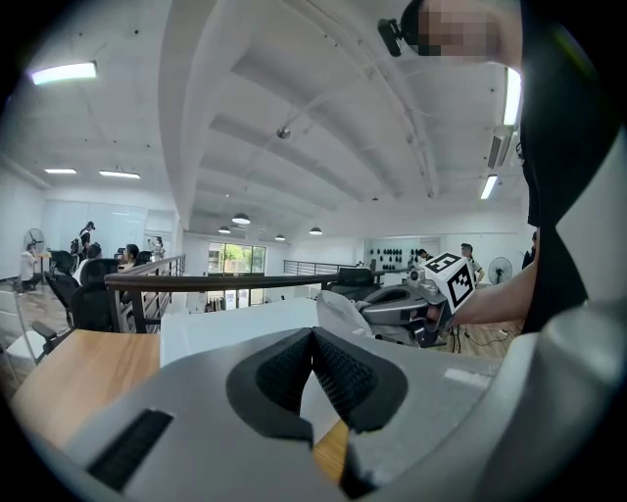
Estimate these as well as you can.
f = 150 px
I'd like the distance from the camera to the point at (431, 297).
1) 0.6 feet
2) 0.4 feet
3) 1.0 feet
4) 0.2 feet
1) 0.6 feet
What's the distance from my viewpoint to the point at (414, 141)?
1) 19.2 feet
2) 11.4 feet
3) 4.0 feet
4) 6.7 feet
4) 6.7 feet
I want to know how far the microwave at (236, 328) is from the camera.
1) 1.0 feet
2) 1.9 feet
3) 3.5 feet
1) 1.0 feet
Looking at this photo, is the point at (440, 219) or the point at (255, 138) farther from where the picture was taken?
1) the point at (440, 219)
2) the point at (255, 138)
1) the point at (440, 219)
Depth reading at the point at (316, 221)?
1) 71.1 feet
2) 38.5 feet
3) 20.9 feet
3) 20.9 feet
